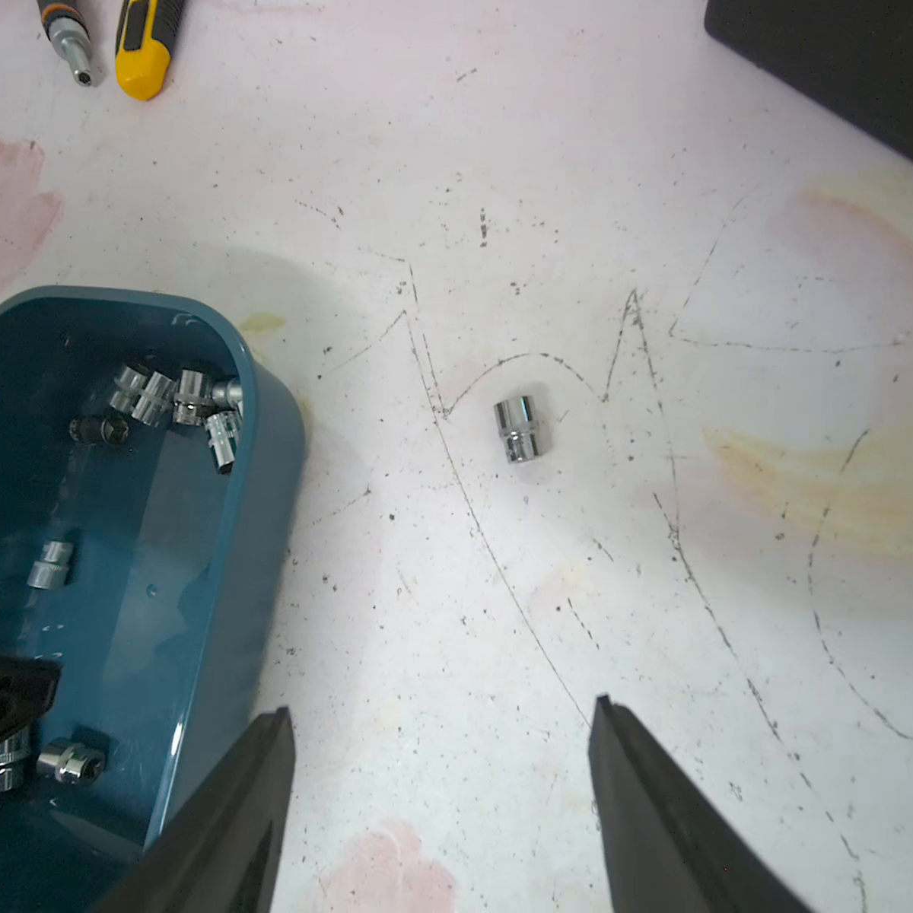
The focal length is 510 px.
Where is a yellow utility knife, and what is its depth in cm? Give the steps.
Position in the image: (147, 36)
Opposite edges: (116, 39), (172, 52)
Span in the image = √((172 − 116)² + (52 − 39)²) = 57 px
Actual span ≈ 3.4 cm
Distance from the camera = focal length × actual span ÷ span in the image = 510 × 3.4 ÷ 57 = 30.4 cm
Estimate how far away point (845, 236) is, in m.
0.215
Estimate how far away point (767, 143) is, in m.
0.230
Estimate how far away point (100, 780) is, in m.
0.251
